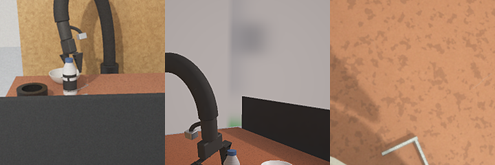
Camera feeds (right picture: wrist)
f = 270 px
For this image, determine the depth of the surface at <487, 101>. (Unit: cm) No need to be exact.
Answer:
20 centimetres
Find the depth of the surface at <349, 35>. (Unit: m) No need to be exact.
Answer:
0.19 metres
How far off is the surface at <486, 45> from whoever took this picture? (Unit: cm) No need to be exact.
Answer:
21 centimetres
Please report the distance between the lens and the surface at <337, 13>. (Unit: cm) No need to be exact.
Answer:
19 centimetres
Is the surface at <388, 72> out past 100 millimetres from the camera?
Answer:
yes
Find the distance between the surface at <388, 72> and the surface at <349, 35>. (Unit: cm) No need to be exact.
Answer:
4 centimetres
